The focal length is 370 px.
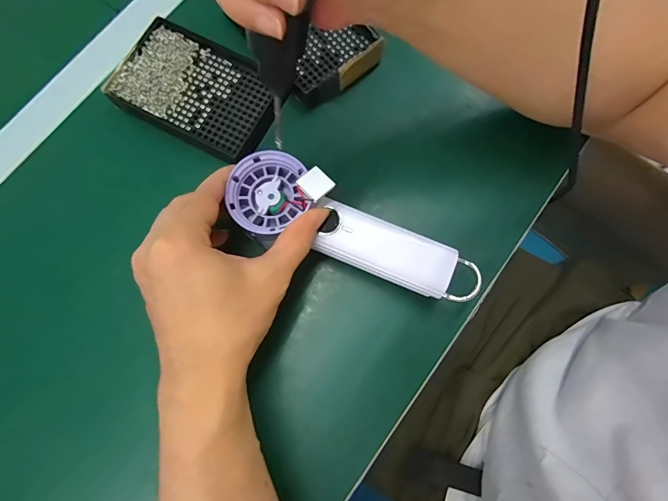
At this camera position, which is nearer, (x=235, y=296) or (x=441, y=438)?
(x=235, y=296)

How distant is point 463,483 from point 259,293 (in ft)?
1.04

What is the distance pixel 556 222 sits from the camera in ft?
3.28

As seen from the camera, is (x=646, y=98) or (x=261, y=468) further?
(x=646, y=98)

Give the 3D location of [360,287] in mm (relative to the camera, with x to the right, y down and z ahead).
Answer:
(23, 31, 313)

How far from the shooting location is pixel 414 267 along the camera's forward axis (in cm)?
27.2

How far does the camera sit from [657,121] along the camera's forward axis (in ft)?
0.87

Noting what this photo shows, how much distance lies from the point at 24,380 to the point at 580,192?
1068 mm

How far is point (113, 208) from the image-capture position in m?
0.52

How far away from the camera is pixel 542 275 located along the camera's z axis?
0.49 m

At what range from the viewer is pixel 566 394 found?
332mm

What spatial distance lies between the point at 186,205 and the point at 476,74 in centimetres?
21.1

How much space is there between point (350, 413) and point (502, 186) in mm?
238

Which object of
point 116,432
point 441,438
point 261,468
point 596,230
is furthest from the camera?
point 596,230

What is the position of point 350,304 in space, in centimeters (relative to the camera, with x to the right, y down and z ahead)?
(1.4, 4.5, 31.1)

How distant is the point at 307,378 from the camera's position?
29.9cm

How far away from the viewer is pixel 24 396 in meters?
0.35

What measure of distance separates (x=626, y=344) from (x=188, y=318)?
0.34 m

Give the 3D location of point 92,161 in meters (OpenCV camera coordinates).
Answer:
(-0.336, -0.124, 0.517)

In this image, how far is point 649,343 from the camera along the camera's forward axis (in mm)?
292

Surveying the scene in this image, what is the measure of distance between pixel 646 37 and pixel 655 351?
0.733 ft

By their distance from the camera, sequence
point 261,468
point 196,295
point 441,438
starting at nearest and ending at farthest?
1. point 196,295
2. point 261,468
3. point 441,438

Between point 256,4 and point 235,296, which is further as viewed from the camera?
point 235,296
